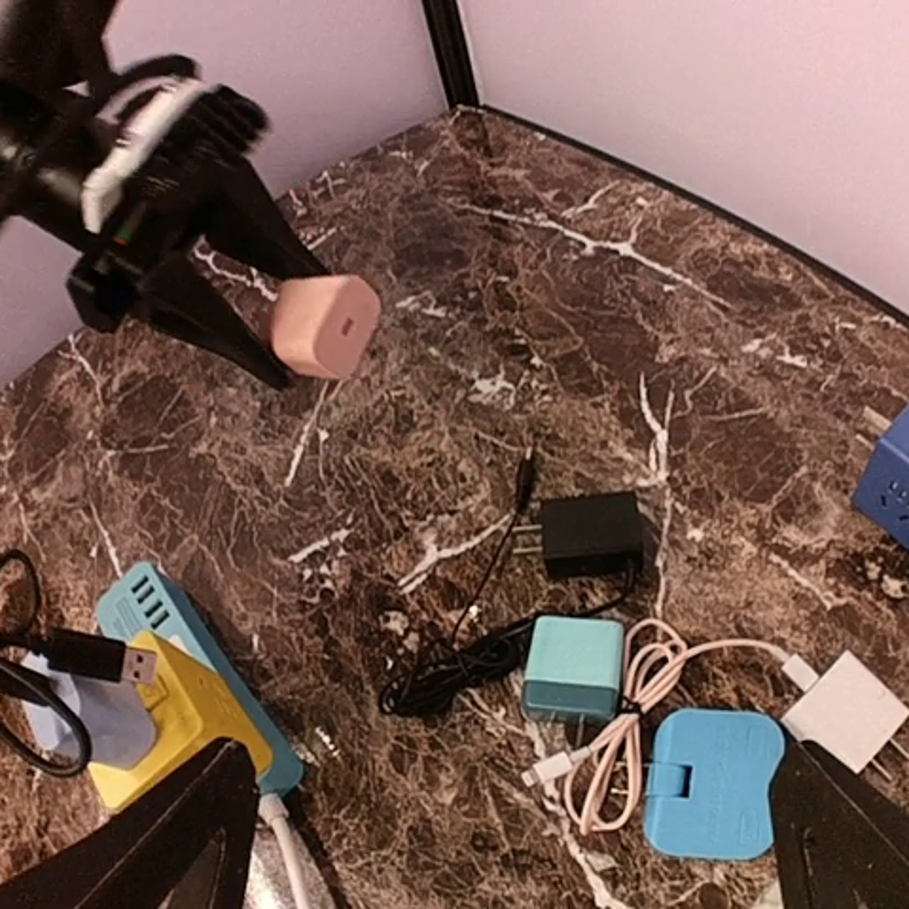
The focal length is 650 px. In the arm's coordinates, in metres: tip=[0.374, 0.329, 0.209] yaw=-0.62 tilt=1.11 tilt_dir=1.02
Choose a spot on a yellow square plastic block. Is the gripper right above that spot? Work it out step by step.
Yellow square plastic block: at (194, 709)
Where the gripper would land: (584, 846)
Error right in the picture ≈ -0.140 m
Error up in the picture ≈ 0.039 m
Picture right, in the arm's axes = (cos(yaw), sin(yaw)) = (cos(-0.62), sin(-0.62)) = (0.814, -0.581)
Picture up, in the arm's axes = (-sin(yaw), cos(yaw)) = (0.581, 0.814)
Move = error right · picture right + error up · picture up = -0.140 · (0.814, -0.581) + 0.039 · (0.581, 0.814) = (-0.091, 0.113) m
Goal = tip + move = (0.374, 0.329) + (-0.091, 0.113) = (0.283, 0.442) m
Length of the move = √((-0.091)² + 0.113²) = 0.145 m
Lined up (within 0.02 m)? 0.145 ≥ 0.02, so no
